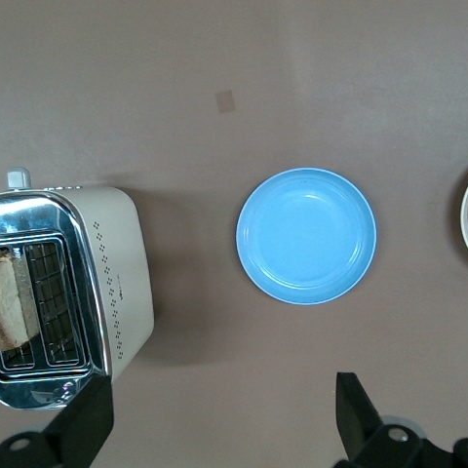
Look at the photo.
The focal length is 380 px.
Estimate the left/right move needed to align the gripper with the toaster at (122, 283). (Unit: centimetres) 15.0 centimetres left
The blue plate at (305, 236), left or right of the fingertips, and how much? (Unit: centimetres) 9.0 centimetres right
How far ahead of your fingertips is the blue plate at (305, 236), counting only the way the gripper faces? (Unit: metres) about 0.396 metres
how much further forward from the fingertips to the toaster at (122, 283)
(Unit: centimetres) about 30.4 centimetres
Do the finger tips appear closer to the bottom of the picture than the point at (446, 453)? no
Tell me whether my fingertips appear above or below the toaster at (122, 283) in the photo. below
